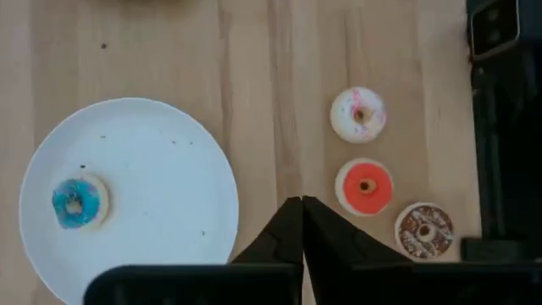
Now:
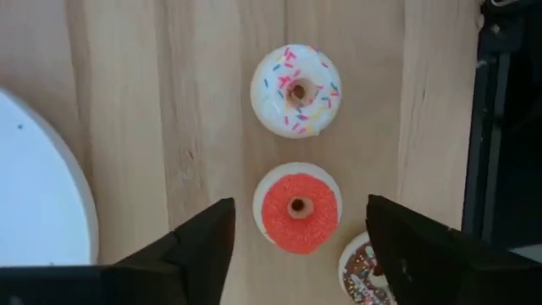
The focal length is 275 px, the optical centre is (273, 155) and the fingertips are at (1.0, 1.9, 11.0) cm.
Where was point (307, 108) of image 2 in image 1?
[367, 123]
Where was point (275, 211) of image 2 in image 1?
[352, 187]
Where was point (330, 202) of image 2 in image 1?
[386, 182]
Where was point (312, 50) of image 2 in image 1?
[367, 89]
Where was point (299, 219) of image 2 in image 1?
[366, 194]
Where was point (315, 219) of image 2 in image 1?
[377, 193]
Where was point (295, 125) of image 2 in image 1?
[361, 133]
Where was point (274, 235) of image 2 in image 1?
[352, 202]
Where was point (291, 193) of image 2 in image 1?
[361, 176]
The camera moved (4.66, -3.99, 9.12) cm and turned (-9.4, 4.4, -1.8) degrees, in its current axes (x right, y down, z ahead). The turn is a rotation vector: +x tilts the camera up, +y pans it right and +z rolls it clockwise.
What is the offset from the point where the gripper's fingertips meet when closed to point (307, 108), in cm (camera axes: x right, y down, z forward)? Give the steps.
Same point in image 1: (367, 123)
Lens distortion: small
Corrected for the turn = (367, 123) rotated by (9.4, -4.4, 1.8) degrees = (348, 80)
Shift in x = 348 - 307 = 41 px
Pixels from centre = 348 - 273 = 75 px
Depth = (focal length * move right - pixels from centre * move ahead) / shift = (275 * 4.66 - 75 * 9.12) / 41 = (1281.5 - 684) / 41 = 597.5 / 41 = 14.6 cm
Right of the camera = (x - centre x) * depth / focal length = (307 - 273) * 14.6 / 275 = 1.8 cm
Down from the camera = (y - centre y) * depth / focal length = (108 - 155) * 14.6 / 275 = -2.5 cm
From the fingertips = (right, down, depth) - fingertips = (1.8, -2.5, 14.6) - (1.0, 1.9, 11.0) = (0.8, -4.4, 3.6) cm
Between the fingers? no
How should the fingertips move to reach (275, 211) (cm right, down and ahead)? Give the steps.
Same point in image 1: (352, 187)
Lens distortion: small
Corrected for the turn = (352, 187) rotated by (9.4, -4.4, 1.8) degrees = (329, 144)
Shift in y = 144 - 211 = -67 px
Pixels from centre = 144 - 155 = -11 px
Depth = (focal length * move down - pixels from centre * move ahead) / shift = (275 * (-3.99) - (-11) * 9.12) / (-67) = (-1097.25 - (-100.32)) / (-67) = -996.93 / (-67) = 14.9 cm
Right of the camera = (x - centre x) * depth / focal length = (275 - 273) * 14.9 / 275 = 0.1 cm
Down from the camera = (y - centre y) * depth / focal length = (211 - 155) * 14.9 / 275 = 3.0 cm
From the fingertips = (right, down, depth) - fingertips = (0.1, 3.0, 14.9) - (1.0, 1.9, 11.0) = (-0.9, 1.1, 3.9) cm
Between the fingers? no
